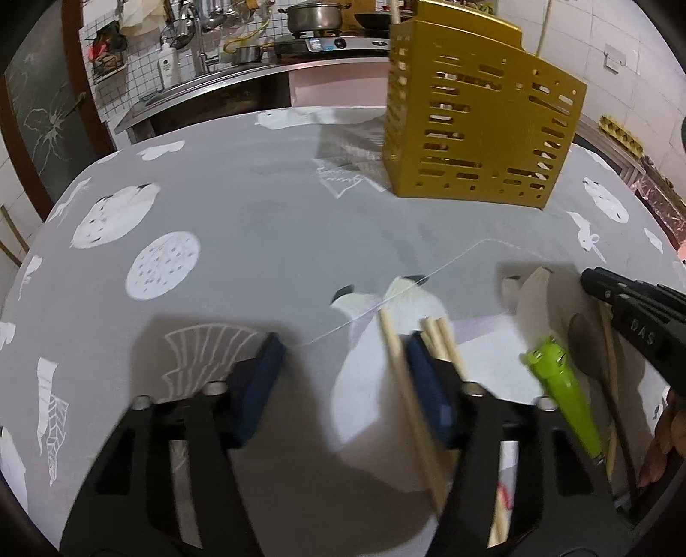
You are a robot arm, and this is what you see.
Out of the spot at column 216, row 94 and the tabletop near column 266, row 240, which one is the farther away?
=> the spot at column 216, row 94
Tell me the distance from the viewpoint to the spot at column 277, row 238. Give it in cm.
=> around 16.1 cm
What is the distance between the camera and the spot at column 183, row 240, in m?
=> around 0.162 m
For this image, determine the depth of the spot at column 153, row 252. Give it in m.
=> around 0.155 m
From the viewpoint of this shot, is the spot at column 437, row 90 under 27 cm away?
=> yes
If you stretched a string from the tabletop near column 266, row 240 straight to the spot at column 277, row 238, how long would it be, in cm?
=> around 0.7 cm
